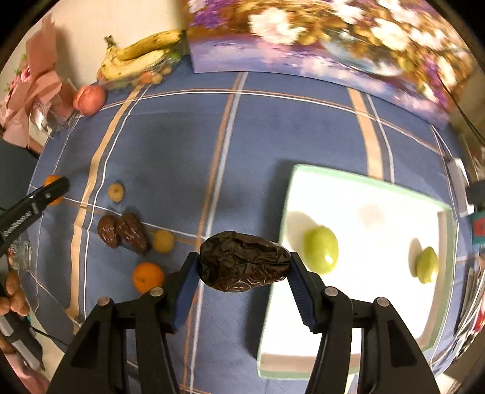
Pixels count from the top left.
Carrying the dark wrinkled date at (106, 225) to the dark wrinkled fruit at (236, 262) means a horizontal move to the right in the frame.
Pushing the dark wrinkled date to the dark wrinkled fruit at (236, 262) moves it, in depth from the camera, closer
